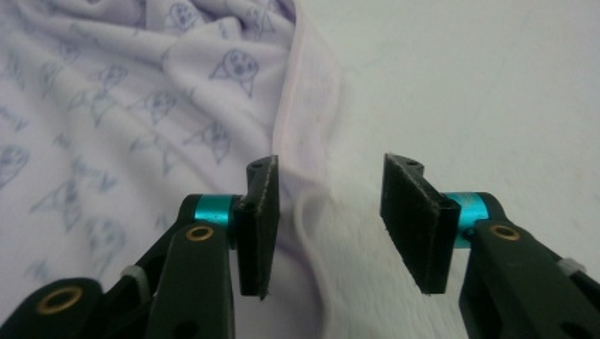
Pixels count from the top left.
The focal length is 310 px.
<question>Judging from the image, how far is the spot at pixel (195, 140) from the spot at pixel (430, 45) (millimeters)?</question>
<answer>About 176 millimeters</answer>
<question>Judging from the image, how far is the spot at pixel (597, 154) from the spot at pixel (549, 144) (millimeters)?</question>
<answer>About 22 millimeters</answer>
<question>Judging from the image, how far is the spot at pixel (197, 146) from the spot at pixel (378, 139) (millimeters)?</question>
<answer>About 99 millimeters</answer>
